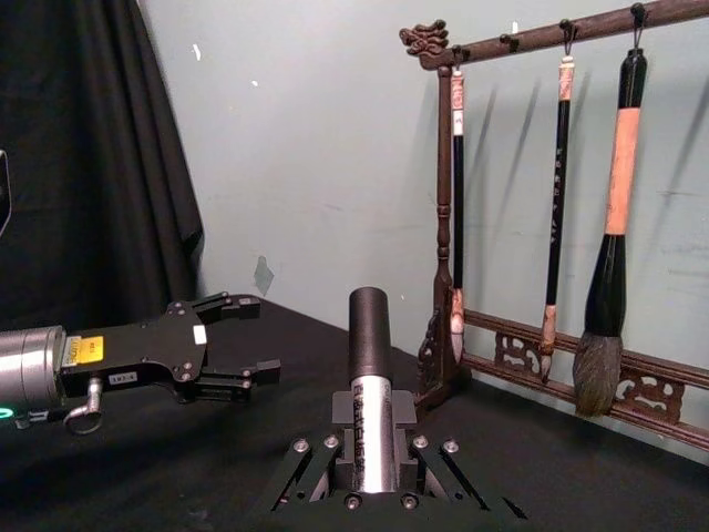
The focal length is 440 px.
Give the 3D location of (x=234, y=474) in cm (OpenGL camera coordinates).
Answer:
(-10.1, -17.9, -37.3)

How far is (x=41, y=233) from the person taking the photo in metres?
0.827

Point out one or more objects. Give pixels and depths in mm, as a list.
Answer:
- marker (370, 382): 155 mm

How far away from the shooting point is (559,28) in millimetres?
293

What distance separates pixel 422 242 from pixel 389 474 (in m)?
0.398

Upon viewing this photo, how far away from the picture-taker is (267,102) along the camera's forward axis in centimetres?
67.9

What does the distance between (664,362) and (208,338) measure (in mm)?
565

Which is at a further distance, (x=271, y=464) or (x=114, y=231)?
(x=114, y=231)

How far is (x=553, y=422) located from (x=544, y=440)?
0.031 metres

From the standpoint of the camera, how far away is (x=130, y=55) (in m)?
0.863

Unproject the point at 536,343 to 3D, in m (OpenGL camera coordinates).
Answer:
(0.157, -0.065, -0.369)

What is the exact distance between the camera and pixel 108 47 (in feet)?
2.748

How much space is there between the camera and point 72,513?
0.344 m

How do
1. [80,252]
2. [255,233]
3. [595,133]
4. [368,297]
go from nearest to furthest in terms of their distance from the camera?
[368,297] < [595,133] < [255,233] < [80,252]

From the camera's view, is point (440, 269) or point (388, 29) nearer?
point (440, 269)

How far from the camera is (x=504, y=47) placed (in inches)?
12.84

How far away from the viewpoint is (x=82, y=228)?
2.869 feet

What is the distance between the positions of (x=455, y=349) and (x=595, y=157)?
206mm
